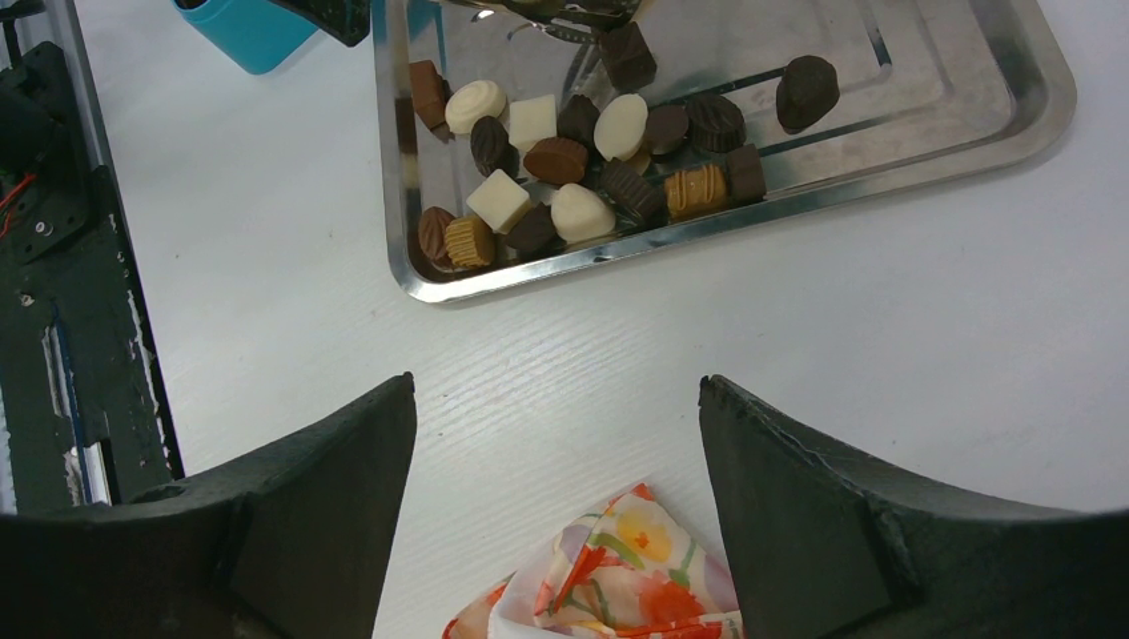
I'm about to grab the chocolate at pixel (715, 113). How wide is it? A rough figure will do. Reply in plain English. Approximately 3 centimeters.
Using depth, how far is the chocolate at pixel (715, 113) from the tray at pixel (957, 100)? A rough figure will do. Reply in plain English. Roughly 12 centimeters in a straight line.
